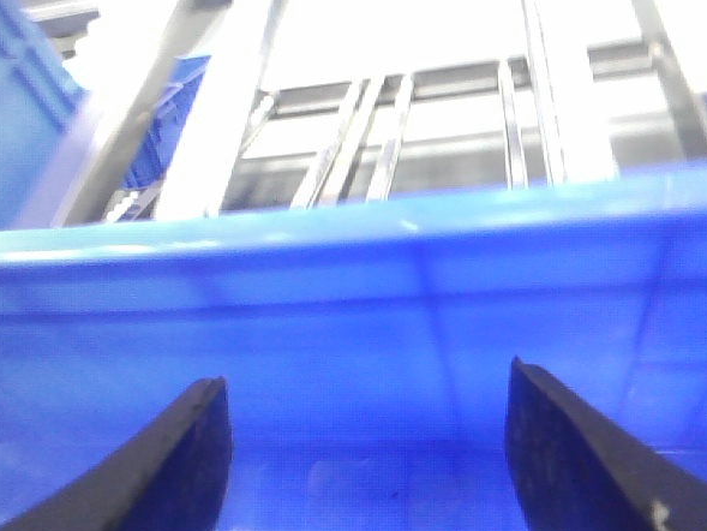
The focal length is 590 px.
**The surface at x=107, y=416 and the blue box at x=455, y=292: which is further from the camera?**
surface at x=107, y=416

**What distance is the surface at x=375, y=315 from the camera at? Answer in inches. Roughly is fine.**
8

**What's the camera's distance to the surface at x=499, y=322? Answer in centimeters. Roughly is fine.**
19

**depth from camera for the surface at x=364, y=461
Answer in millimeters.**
283

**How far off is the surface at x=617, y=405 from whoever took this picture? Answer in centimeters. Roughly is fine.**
23

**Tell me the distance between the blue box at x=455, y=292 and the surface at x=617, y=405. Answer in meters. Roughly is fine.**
0.10

